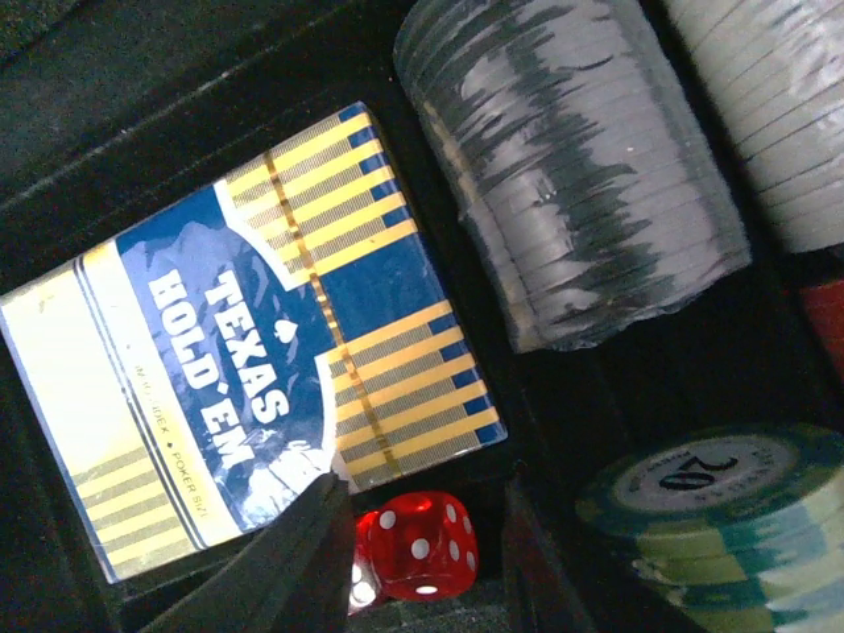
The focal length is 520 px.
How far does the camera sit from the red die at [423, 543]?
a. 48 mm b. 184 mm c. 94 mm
c
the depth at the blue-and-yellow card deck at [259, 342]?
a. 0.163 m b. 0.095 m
b
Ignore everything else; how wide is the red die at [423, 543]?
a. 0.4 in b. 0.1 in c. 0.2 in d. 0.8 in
d
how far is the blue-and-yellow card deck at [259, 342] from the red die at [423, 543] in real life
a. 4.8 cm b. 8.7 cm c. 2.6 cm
a
